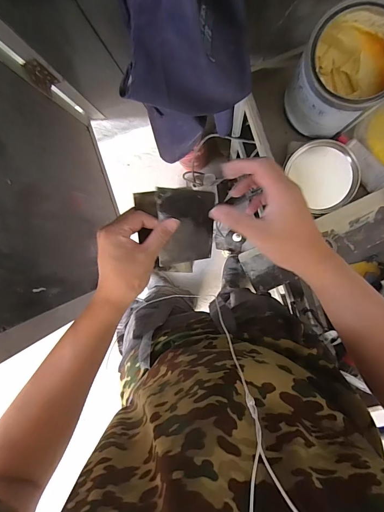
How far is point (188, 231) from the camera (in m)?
0.398
